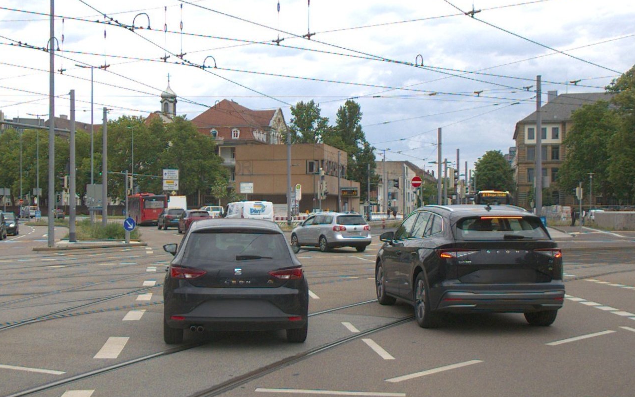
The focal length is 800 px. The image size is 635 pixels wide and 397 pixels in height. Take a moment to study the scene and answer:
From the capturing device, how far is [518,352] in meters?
8.97

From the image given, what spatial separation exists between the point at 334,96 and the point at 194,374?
81.8ft

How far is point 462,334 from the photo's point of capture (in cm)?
1008

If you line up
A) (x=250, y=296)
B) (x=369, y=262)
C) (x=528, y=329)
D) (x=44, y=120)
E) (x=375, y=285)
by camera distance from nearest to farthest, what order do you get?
(x=250, y=296), (x=528, y=329), (x=375, y=285), (x=369, y=262), (x=44, y=120)

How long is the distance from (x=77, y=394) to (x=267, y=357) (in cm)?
245

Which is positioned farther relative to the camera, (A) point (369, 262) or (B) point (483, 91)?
(B) point (483, 91)

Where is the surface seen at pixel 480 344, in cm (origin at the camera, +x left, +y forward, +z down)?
(-189, 944, 161)

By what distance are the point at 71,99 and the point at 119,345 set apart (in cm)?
3272

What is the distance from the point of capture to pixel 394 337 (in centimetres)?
1001

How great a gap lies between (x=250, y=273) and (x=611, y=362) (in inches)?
149

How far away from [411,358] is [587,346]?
225 cm

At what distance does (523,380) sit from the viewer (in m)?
7.45

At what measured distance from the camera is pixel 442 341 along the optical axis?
9615 millimetres

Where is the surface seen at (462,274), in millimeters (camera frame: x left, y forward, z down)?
(-1783, 10016, 895)

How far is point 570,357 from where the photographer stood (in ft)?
28.0

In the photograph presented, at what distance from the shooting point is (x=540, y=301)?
10.0 m

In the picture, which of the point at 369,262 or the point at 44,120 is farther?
the point at 44,120

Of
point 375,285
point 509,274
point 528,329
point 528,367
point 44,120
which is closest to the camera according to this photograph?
point 528,367

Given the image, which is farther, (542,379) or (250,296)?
(250,296)

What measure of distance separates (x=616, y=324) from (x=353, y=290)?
5886mm

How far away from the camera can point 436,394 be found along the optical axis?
6889 millimetres

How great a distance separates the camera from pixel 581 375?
7678 millimetres

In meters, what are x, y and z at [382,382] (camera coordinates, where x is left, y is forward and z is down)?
(-0.58, 7.29, 1.58)
